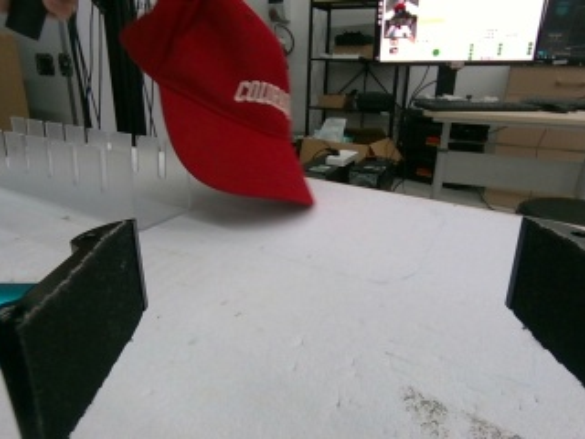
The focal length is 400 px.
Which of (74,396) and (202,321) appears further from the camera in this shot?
(202,321)

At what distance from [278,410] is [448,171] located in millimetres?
1818

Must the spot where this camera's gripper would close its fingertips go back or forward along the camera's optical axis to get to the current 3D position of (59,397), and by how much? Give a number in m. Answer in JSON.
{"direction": "back", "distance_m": 0.054}

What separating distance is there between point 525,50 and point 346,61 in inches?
69.17

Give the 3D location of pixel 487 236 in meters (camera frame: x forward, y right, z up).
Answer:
(0.342, 0.166, -0.015)

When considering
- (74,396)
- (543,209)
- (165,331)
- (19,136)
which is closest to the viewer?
(74,396)

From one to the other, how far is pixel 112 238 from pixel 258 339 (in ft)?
0.479

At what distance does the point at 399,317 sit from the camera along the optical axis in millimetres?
229

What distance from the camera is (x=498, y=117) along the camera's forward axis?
4.231 feet

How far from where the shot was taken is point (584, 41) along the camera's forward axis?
148.3 centimetres

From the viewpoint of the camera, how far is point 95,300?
6.9 centimetres

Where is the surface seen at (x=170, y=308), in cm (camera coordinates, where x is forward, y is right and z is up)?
(23.0, -7.1, -5.2)

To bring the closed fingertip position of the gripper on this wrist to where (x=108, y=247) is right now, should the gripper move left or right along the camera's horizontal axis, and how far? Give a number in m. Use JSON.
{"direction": "left", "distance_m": 0.041}

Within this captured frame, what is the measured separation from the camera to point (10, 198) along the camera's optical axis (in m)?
0.397

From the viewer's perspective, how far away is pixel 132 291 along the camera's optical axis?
8.1cm

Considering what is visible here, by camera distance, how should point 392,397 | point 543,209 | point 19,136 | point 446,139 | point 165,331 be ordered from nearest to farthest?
point 392,397 → point 165,331 → point 19,136 → point 543,209 → point 446,139

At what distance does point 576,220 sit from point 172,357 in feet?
3.763

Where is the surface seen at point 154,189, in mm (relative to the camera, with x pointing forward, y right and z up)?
(387, -136, 30)

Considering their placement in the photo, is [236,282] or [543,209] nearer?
[236,282]

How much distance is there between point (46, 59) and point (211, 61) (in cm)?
214.9

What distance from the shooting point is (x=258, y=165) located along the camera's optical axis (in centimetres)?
35.8

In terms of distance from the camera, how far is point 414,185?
2.854 meters

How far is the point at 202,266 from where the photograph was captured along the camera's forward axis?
27.7cm

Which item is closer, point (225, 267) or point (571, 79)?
point (225, 267)

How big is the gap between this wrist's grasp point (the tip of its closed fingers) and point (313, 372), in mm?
98

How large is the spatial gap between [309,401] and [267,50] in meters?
0.304

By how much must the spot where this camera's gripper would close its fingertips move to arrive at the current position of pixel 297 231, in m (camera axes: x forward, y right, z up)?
(0.229, -0.002, -0.004)
